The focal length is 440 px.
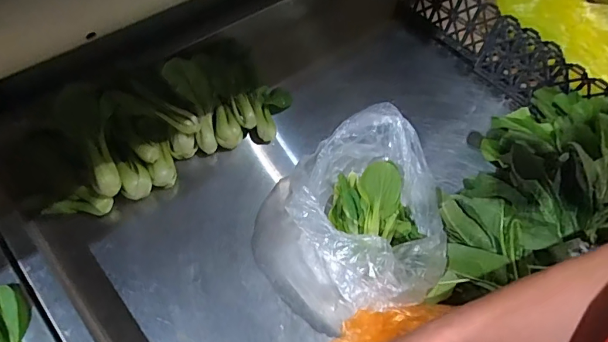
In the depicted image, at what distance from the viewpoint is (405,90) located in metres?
0.81

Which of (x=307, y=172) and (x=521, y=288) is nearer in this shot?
(x=521, y=288)

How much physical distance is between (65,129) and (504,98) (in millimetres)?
734

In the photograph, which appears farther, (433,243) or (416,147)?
(416,147)

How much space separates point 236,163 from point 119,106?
0.606 feet

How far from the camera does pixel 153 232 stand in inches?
24.00

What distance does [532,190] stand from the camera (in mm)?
600

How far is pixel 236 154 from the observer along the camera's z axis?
27.00 inches

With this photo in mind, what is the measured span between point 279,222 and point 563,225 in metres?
0.38

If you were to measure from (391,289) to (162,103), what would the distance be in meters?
0.41

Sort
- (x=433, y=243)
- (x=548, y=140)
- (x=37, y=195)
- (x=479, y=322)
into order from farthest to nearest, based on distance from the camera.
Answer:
(x=548, y=140) → (x=37, y=195) → (x=433, y=243) → (x=479, y=322)

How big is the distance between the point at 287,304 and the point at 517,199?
339 mm

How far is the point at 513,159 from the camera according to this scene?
0.64 m

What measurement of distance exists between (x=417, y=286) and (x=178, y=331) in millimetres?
294

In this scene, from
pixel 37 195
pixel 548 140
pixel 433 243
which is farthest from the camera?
pixel 548 140

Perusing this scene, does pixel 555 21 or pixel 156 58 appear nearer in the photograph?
pixel 156 58

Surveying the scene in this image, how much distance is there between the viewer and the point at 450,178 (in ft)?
2.30

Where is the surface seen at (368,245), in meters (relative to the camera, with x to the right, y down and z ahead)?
(0.073, 0.084, 0.495)

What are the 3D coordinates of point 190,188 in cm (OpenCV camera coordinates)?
(-17.2, 2.6, 65.7)

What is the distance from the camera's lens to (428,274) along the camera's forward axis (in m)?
0.48

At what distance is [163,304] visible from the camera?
0.55m

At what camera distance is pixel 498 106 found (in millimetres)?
798

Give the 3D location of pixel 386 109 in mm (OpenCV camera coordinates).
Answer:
(125, -93, 661)
